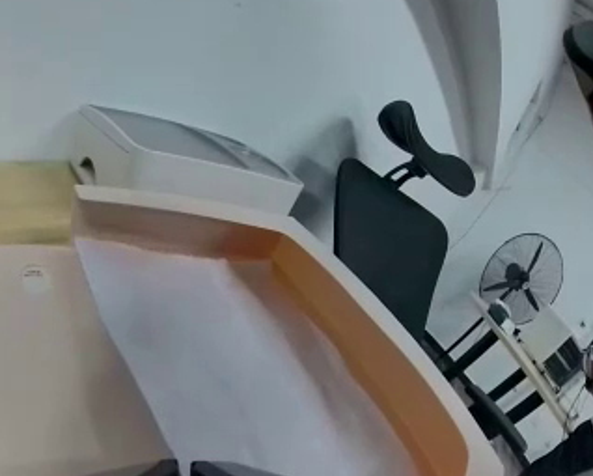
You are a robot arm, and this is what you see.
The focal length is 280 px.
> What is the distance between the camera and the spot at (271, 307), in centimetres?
The camera is 23.5 centimetres from the spot at (271, 307).
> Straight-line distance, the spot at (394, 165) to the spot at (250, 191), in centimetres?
About 98.0 centimetres apart.
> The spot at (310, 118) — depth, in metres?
The spot at (310, 118) sits about 0.683 metres away.
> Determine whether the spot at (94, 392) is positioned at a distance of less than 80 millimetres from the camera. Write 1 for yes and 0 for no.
0
